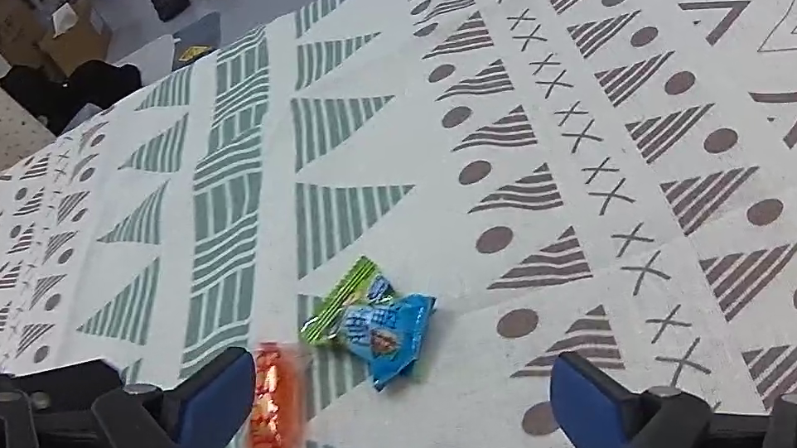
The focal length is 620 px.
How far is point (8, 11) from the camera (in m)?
1.82
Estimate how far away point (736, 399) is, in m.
0.20
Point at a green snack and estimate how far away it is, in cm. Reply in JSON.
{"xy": [362, 283], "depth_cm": 29.0}
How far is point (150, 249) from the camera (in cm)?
40.9
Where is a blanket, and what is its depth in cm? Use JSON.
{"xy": [656, 126], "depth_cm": 29.6}
